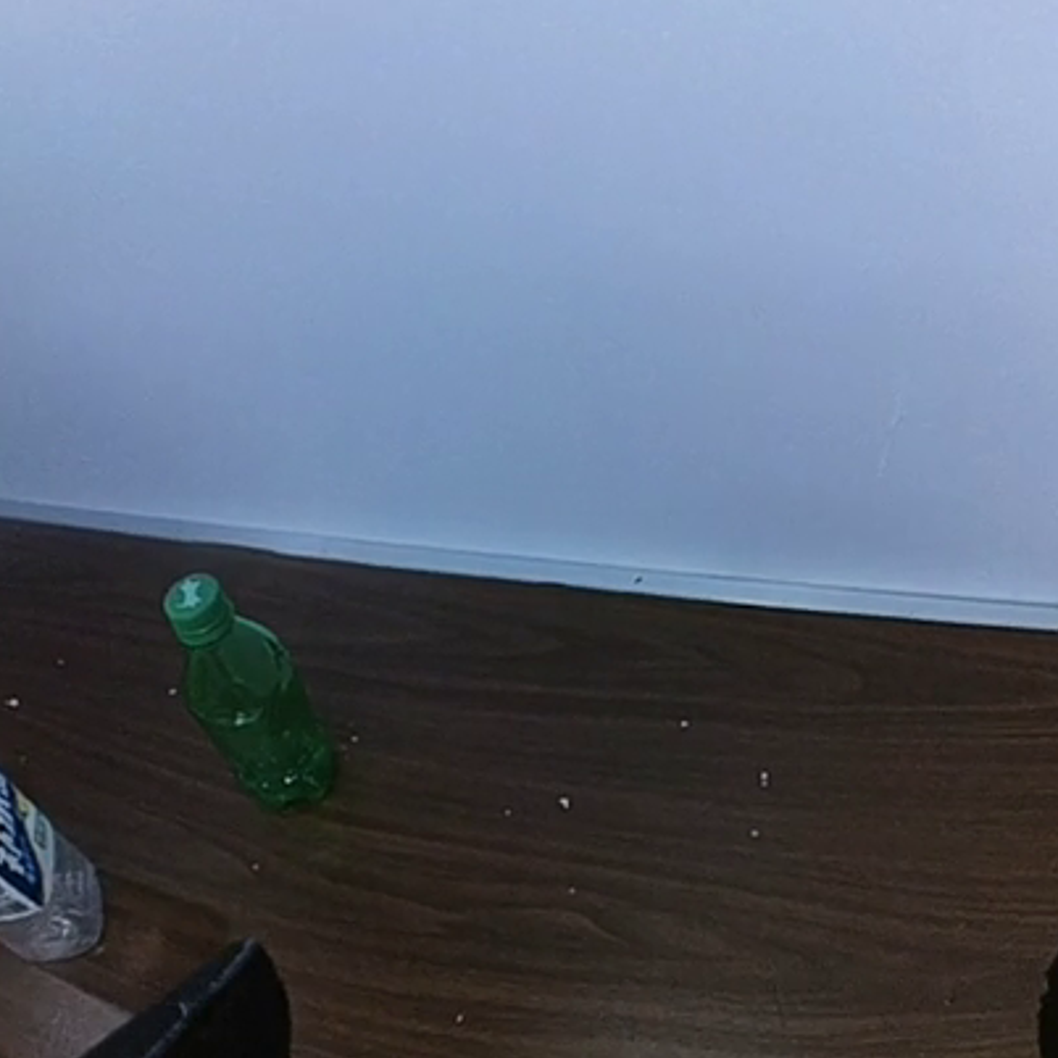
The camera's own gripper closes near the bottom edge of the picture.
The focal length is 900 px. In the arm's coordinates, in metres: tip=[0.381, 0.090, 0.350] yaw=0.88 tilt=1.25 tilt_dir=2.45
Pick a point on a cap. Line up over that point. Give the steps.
Cap: pixel (198, 604)
Where the gripper would land: below the picture
Gap right in the picture ≈ -0.216 m
Gap up in the picture ≈ 0.227 m
Picture right, in the arm's axes = (cos(yaw), sin(yaw)) = (cos(0.88), sin(0.88)) = (0.637, 0.771)
Picture up, in the arm's axes = (-sin(yaw), cos(yaw)) = (-0.771, 0.637)
Move = gap right * picture right + gap up * picture up = -0.216 * (0.637, 0.771) + 0.227 * (-0.771, 0.637) = (-0.313, -0.022) m
New position = tip + move = (0.381, 0.090) + (-0.313, -0.022) = (0.068, 0.068) m
Distance to move = sqrt((-0.313)^2 + (-0.022)^2) = 0.314 m
Lined up to begin with (within 0.02 m)? 0.314 >= 0.02, so no
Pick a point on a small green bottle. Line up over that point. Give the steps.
Small green bottle: pixel (246, 693)
Where the gripper would land: below the picture
Gap right in the picture ≈ -0.208 m
Gap up in the picture ≈ 0.217 m
Picture right, in the arm's axes = (cos(yaw), sin(yaw)) = (cos(0.88), sin(0.88)) = (0.637, 0.771)
Picture up, in the arm's axes = (-sin(yaw), cos(yaw)) = (-0.771, 0.637)
Move = gap right * picture right + gap up * picture up = -0.208 * (0.637, 0.771) + 0.217 * (-0.771, 0.637) = (-0.300, -0.022) m
New position = tip + move = (0.381, 0.090) + (-0.300, -0.022) = (0.081, 0.068) m
Distance to move = sqrt((-0.300)^2 + (-0.022)^2) = 0.301 m
Lined up to begin with (within 0.02 m)? 0.301 >= 0.02, so no
